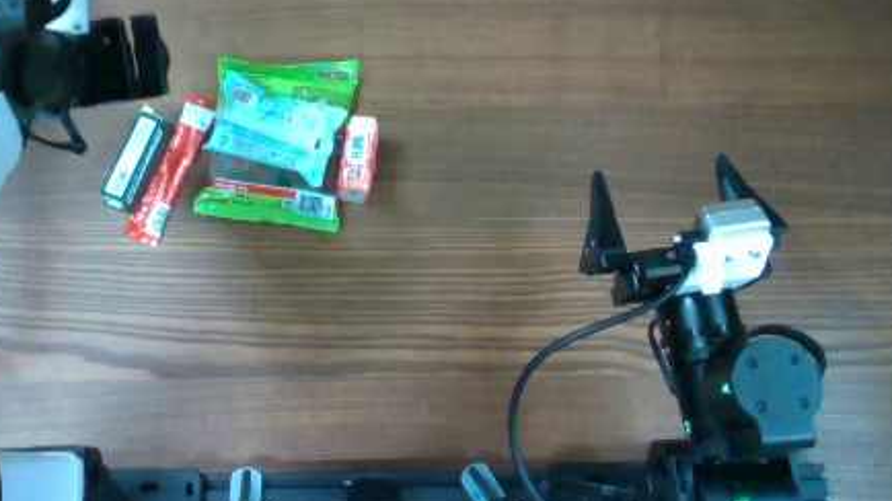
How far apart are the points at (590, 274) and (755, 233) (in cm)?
12.4
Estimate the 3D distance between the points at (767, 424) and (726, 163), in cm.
22.2
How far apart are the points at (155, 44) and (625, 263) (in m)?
0.40
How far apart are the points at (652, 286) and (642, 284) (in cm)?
0.8
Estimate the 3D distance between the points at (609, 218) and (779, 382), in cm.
16.8
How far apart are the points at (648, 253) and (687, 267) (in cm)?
2.9
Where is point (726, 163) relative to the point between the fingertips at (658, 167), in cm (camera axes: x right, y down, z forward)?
4.8, -0.3, -1.3
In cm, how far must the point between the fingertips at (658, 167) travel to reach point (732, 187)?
5.6
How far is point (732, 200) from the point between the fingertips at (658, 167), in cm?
6.3
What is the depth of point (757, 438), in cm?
58.0
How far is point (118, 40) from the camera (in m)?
0.73
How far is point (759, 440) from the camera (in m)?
0.58
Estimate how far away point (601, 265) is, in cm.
69.0
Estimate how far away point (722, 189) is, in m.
0.74
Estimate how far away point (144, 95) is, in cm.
74.9
